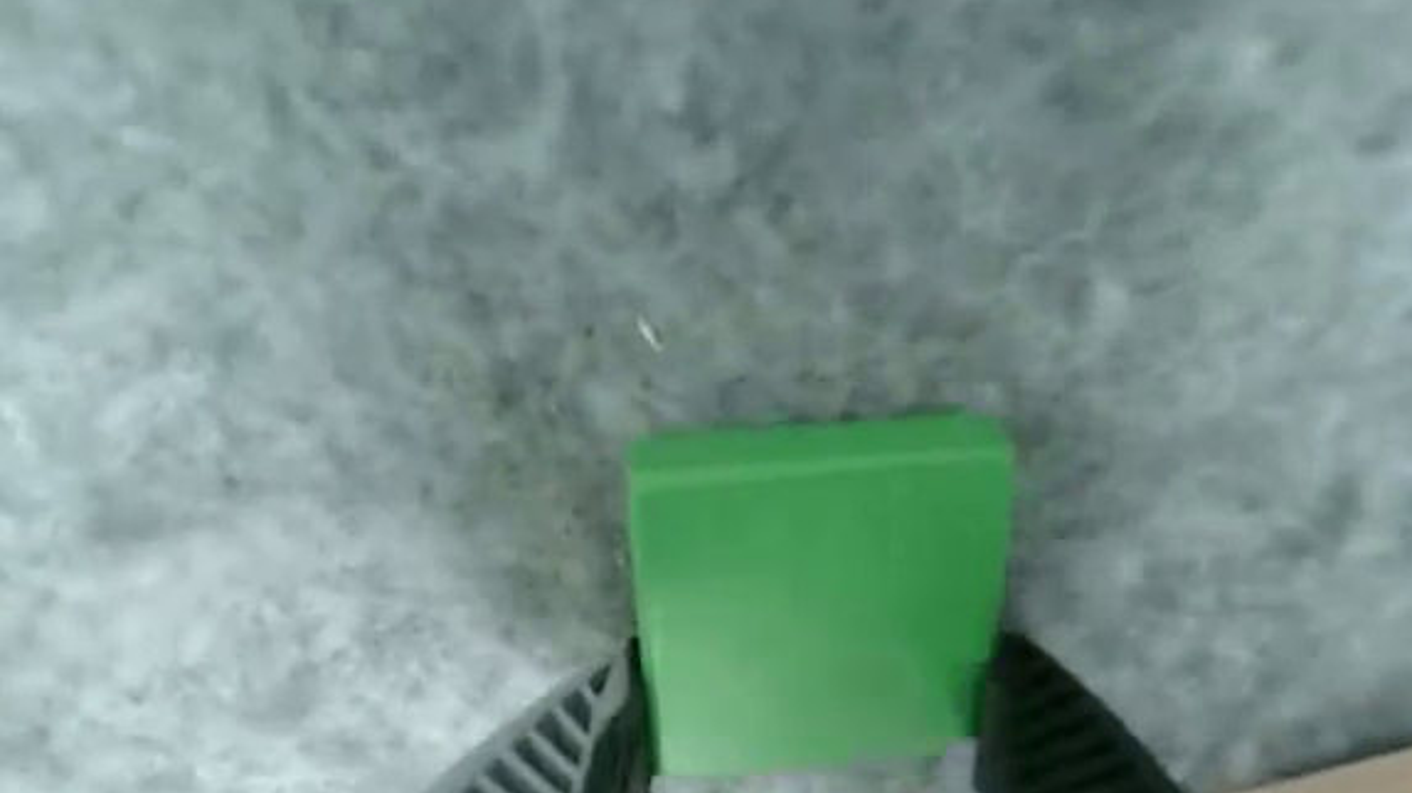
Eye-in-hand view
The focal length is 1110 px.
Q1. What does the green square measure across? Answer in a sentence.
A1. To fit around the green square, the fingers should spread 0.035m.

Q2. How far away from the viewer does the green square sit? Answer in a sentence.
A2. Judging by eye, the green square is 0.104m from the camera.

